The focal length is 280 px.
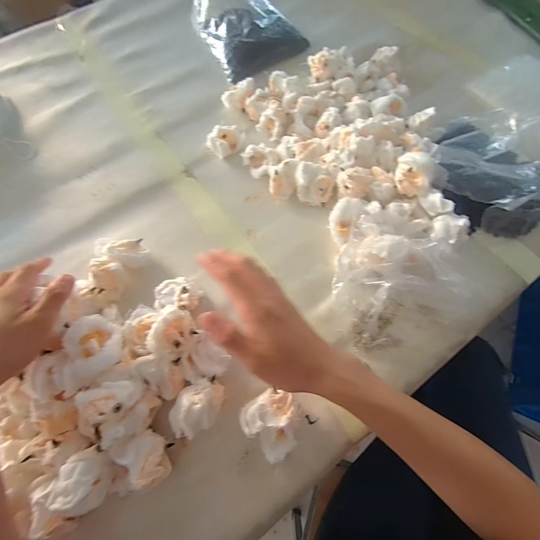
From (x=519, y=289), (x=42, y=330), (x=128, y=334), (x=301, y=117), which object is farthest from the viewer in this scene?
(x=301, y=117)

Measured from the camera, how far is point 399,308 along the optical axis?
36.1 centimetres

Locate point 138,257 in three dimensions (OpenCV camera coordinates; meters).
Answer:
(-0.186, -0.018, 0.399)

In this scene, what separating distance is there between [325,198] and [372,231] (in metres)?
0.093

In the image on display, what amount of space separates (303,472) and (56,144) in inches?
25.95

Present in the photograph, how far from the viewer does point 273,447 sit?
29.9 centimetres

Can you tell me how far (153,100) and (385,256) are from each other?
1.765 feet

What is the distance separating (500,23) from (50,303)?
0.947m

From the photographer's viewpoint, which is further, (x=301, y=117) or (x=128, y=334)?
(x=301, y=117)

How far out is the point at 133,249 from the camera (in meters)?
0.401

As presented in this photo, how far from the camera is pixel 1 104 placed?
1.786 feet

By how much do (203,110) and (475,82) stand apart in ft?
1.690

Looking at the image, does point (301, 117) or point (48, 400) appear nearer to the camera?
point (48, 400)

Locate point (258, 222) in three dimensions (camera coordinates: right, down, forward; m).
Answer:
(-0.018, -0.073, 0.442)

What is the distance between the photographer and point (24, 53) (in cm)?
62.9

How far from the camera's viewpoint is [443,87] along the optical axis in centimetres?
54.1

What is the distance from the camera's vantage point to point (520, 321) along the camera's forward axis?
3.174 feet

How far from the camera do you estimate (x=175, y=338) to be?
0.323 m

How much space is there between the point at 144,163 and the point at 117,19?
0.476 m

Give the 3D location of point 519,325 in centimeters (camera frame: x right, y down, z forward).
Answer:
(86.1, 19.2, 97.8)

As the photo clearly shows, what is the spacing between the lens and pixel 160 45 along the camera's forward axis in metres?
0.667

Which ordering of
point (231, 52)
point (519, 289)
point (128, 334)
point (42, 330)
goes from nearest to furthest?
1. point (42, 330)
2. point (128, 334)
3. point (519, 289)
4. point (231, 52)

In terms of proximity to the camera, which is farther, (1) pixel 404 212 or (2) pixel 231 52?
(2) pixel 231 52
